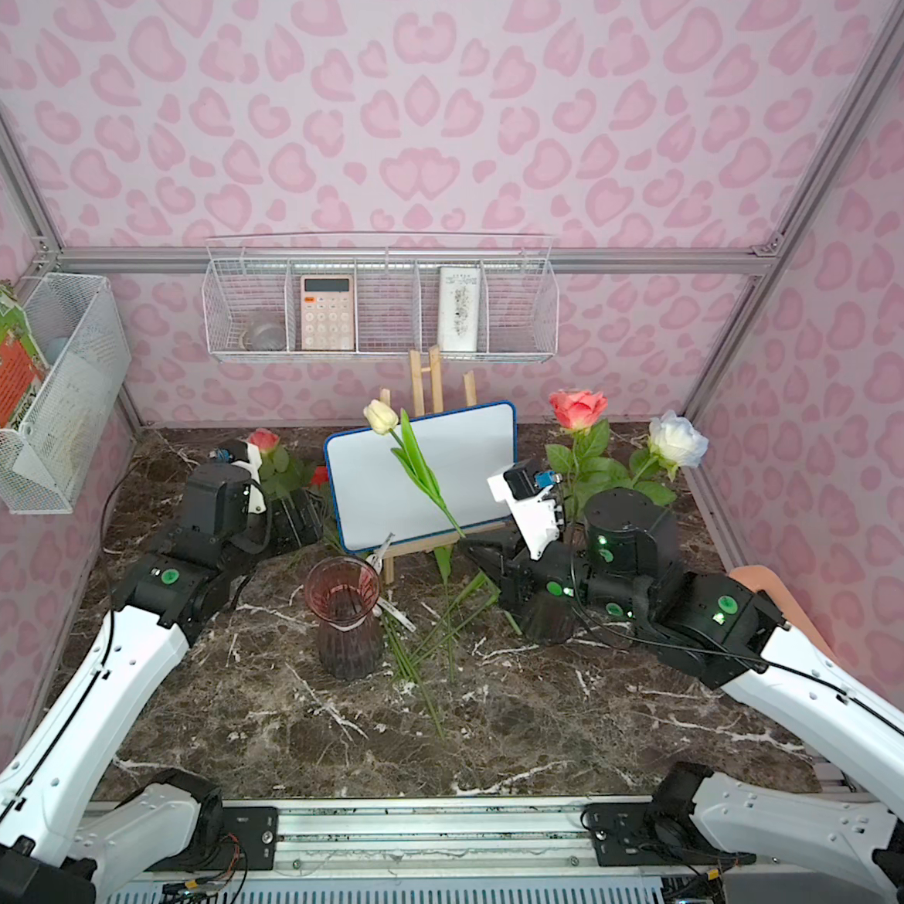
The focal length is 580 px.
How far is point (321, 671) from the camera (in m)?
0.89
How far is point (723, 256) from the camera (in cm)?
97.5
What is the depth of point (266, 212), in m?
0.94
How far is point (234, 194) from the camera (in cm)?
91.1
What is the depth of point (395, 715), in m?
0.85
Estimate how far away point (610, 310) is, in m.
1.07
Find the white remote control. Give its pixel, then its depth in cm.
(459, 290), 93.9 cm
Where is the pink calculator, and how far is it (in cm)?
(327, 303), 95.6 cm
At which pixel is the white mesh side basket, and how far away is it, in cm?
(39, 463), 73.2 cm
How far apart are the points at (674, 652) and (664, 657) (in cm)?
1.5
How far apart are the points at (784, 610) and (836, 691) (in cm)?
62.0
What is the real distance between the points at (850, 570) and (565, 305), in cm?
61.2
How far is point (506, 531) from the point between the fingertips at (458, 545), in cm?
6.5
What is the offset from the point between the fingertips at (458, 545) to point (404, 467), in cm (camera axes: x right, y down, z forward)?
-6.0, -8.7, 2.9
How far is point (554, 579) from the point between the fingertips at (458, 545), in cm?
12.6
